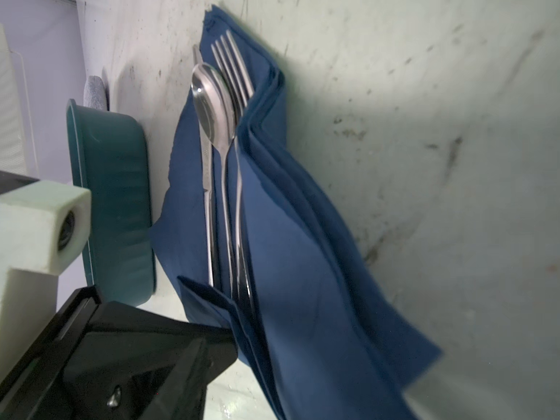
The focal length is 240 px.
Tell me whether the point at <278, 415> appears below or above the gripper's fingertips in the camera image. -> The point at <278, 415> appears below the gripper's fingertips in the camera image.
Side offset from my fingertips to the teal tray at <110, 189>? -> Looks like 14.0cm left.
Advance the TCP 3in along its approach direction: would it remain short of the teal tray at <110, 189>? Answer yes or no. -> Yes
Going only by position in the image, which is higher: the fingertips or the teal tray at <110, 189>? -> The teal tray at <110, 189> is higher in the image.
